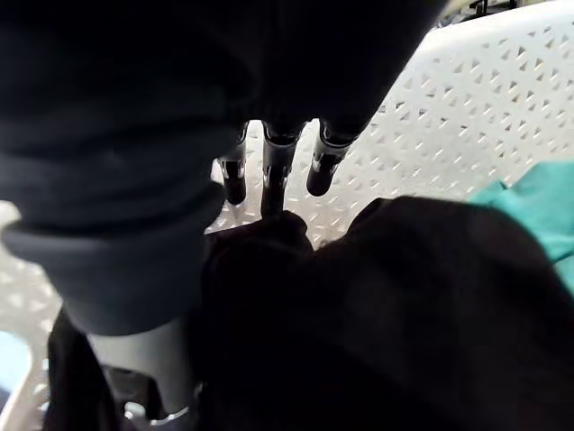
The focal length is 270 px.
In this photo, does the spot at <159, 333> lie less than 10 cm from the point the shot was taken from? yes
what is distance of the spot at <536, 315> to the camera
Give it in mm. The spot at <536, 315> sits 140 mm from the camera.
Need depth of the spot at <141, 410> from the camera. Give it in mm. Relative to the camera, the spot at <141, 410> sits at a depth of 63 mm.
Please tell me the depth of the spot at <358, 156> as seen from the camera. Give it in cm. Looking through the camera, the spot at <358, 156> is about 17.4 cm away.
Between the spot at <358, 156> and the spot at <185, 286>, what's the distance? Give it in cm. The 3D distance between the spot at <358, 156> and the spot at <185, 286> comes to 14.2 cm.
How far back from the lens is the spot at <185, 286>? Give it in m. The camera is separated from the spot at <185, 286> by 0.061 m.
